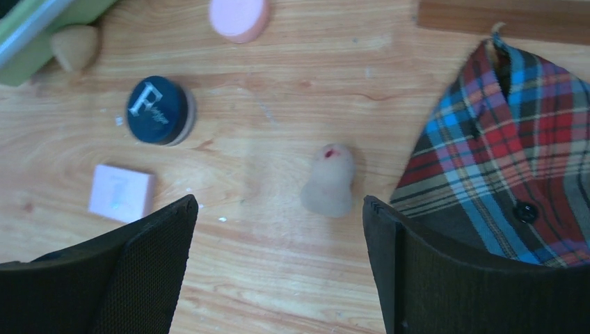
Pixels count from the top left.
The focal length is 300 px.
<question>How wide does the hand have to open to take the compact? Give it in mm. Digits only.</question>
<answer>66</answer>
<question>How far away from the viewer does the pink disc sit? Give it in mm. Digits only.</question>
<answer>260</answer>
